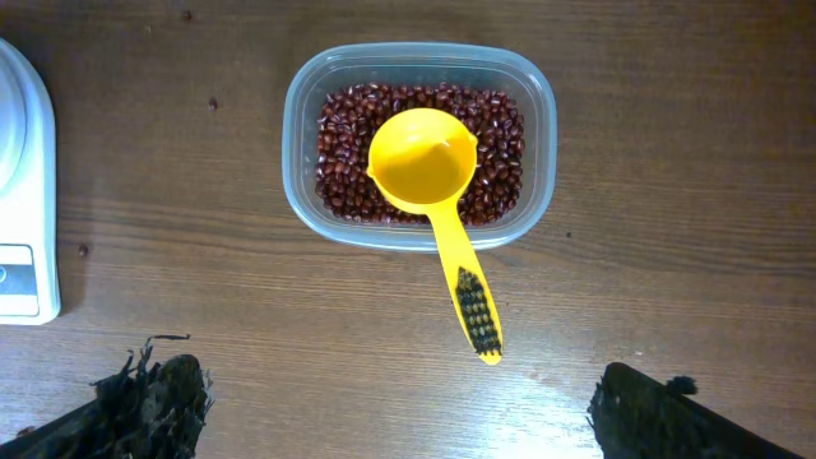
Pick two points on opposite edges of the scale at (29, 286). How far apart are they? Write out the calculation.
True size ≈ 19.5 cm
Opposite edges: (29, 64), (29, 324)
Size in pixels = 324 - 64 = 260 px
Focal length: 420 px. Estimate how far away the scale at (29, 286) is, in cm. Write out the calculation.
Depth = focal length · true size / size in pixels = 420 · 19.5 / 260 = 31.5 cm
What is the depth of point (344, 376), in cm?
31.9
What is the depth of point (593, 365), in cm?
31.5
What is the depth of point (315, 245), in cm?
31.8
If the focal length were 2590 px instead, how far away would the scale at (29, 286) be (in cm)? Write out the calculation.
Depth = focal length · true size / size in pixels = 2590 · 19.5 / 260 = 194.2 cm
